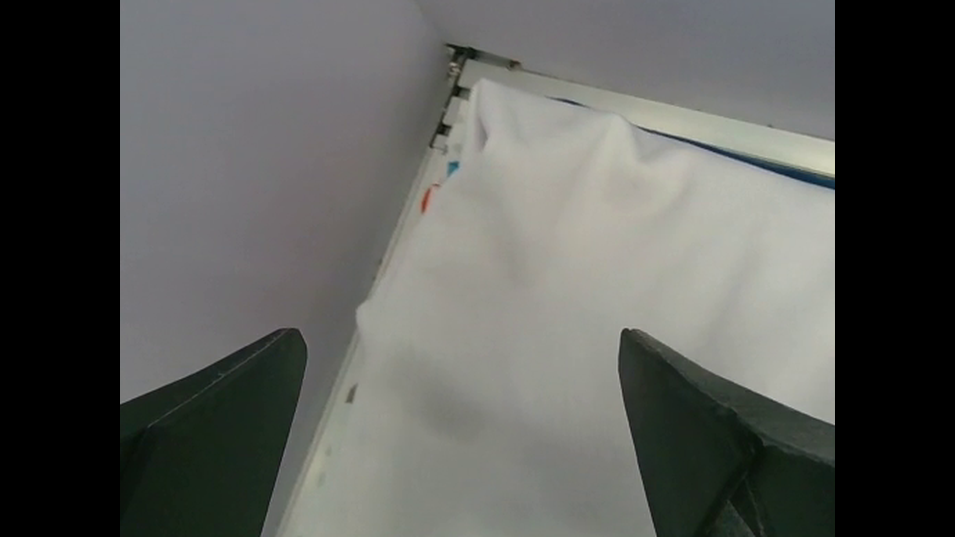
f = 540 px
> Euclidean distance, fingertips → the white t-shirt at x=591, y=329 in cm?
16.3 cm
